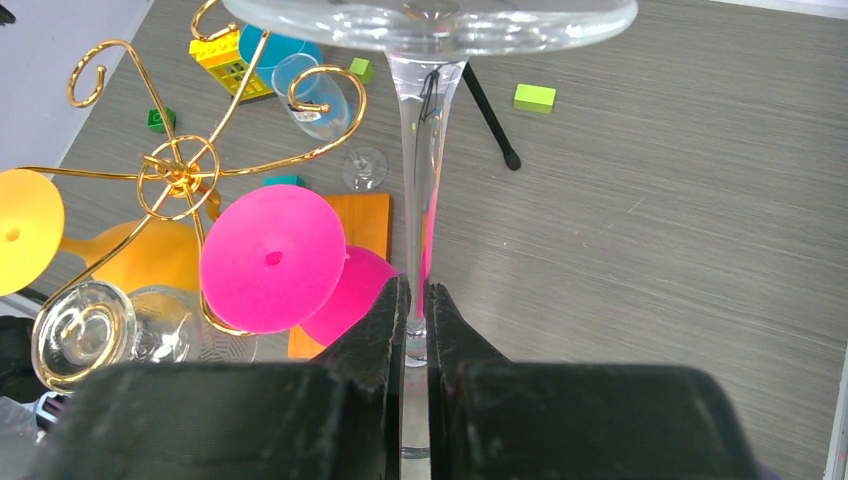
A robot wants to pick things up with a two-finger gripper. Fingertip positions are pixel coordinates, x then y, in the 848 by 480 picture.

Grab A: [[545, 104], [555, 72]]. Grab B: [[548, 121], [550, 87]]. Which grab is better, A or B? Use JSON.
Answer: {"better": "B", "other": "finger_hits_object"}

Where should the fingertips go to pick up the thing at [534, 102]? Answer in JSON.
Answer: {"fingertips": [[509, 94], [559, 112]]}

